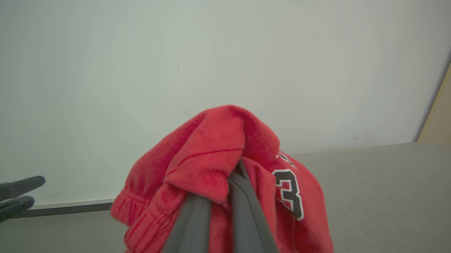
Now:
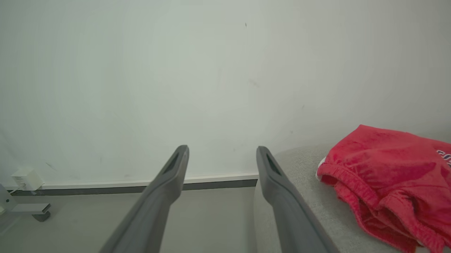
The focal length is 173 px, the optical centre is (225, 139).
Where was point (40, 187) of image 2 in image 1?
out of view
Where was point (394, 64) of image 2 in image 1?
[285, 109]
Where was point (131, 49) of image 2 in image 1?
[76, 79]
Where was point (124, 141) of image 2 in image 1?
[57, 162]
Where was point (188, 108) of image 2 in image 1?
[128, 132]
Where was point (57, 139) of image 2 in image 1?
out of view
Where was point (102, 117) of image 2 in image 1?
[35, 137]
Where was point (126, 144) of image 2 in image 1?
[59, 165]
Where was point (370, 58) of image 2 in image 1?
[269, 105]
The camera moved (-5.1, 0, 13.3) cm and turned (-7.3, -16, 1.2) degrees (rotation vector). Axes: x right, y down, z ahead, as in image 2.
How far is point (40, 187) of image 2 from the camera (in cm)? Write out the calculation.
Same point in image 1: out of view, so can't triangulate
Depth ≈ 76.3 cm
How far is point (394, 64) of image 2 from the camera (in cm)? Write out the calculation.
Same point in image 1: (285, 109)
Lens distortion: too large to triangulate
Depth ≈ 47.5 cm
